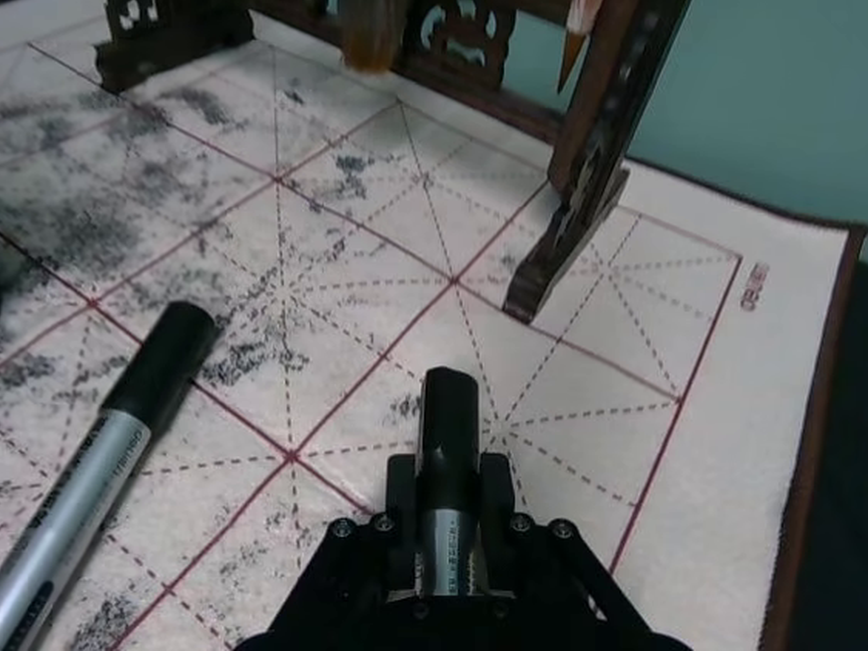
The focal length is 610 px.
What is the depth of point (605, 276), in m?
0.264
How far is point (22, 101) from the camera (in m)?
0.308
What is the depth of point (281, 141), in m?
0.309
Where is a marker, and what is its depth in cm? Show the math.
Location: (85, 482)
Edges: (64, 473), (113, 504)
Size in pixels = sqrt((113 - 64)**2 + (504 - 473)**2) = 58 px
Actual size ~ 1.6 cm
Distance from the camera = focal length * actual size / size in pixels = 610 * 1.6 / 58 = 16.8 cm
